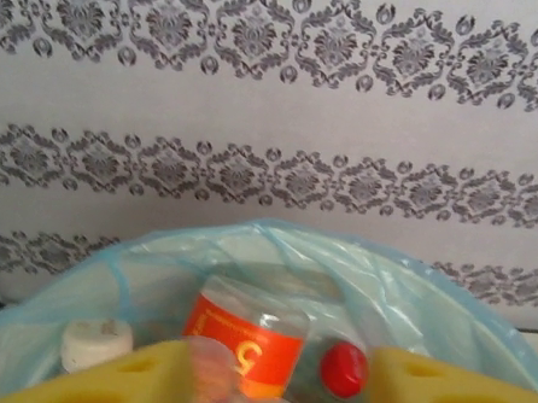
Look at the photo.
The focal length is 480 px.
Hooking the white cap at (x=92, y=342) and towing it leftward across the picture would take it which way, away from the centre or toward the centre?
away from the centre
If someone pokes the right side of the white cap at (x=92, y=342) from the camera's perspective, does it slide closer or farther with respect to the red cap at (x=344, y=364)?
farther
